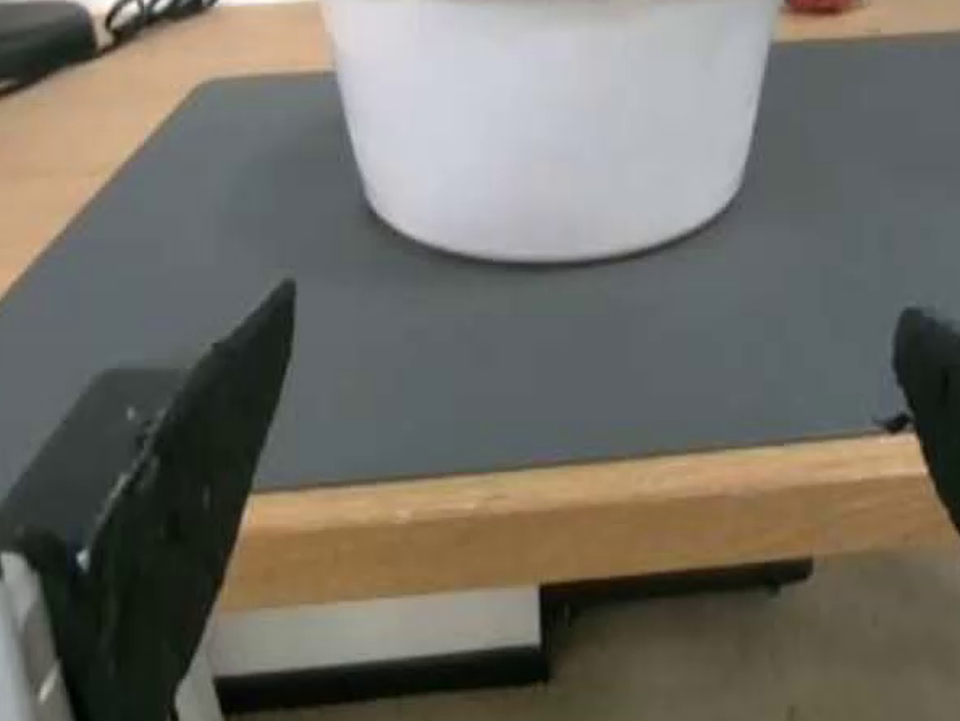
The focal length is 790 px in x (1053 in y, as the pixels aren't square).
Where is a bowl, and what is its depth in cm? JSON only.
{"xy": [556, 73], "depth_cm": 28.8}
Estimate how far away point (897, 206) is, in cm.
36.1
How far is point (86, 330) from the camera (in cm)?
30.4
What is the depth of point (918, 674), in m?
1.15
